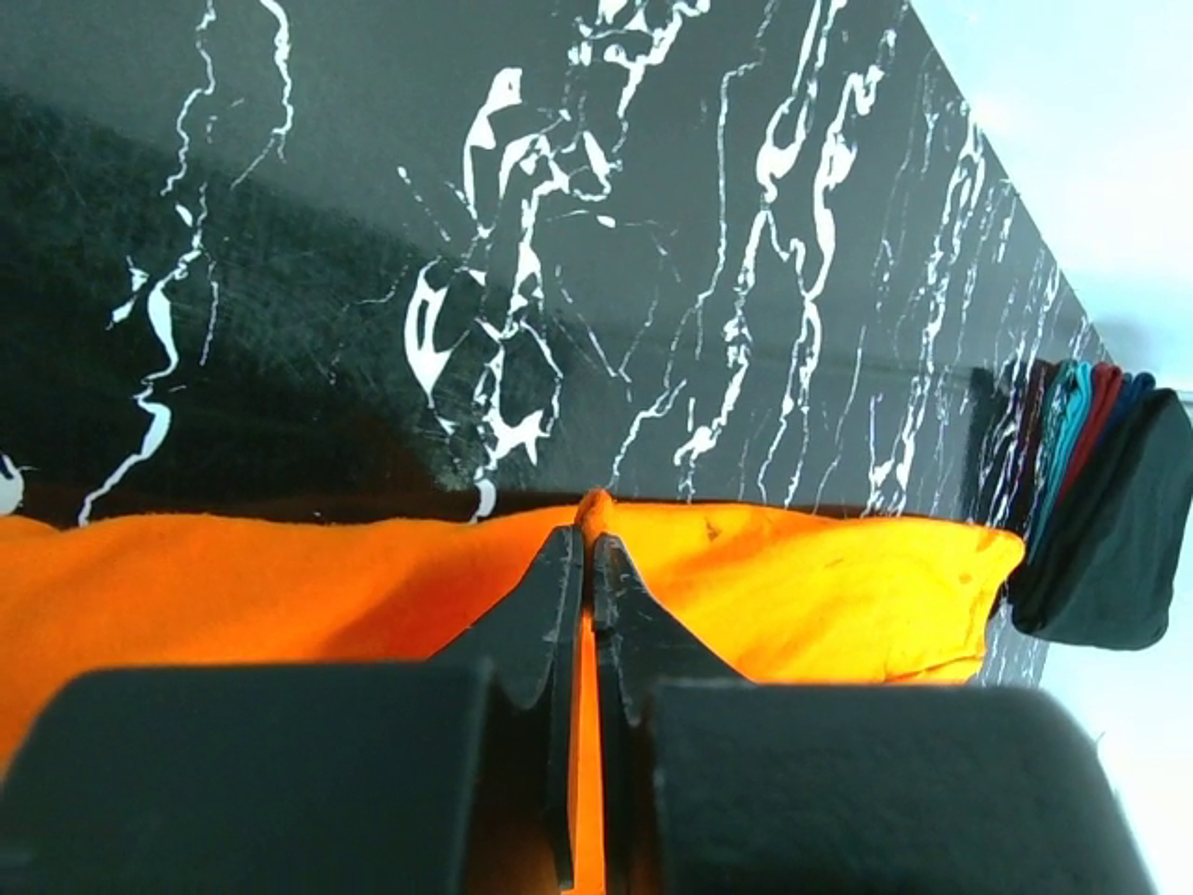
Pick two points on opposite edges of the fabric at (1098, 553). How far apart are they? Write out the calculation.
True size ≈ 20.7 cm
Edges: (1080, 644), (1125, 419)
Size in the image = √((1125 - 1080)² + (644 - 419)²) = 229 px
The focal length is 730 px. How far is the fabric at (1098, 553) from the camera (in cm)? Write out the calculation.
Depth = focal length · true size / size in the image = 730 · 20.7 / 229 = 66.0 cm
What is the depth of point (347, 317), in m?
0.153
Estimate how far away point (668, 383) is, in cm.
23.4
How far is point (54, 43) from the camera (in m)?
0.111
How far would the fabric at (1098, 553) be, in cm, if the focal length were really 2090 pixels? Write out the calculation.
Depth = focal length · true size / size in the image = 2090 · 20.7 / 229 = 188.9 cm
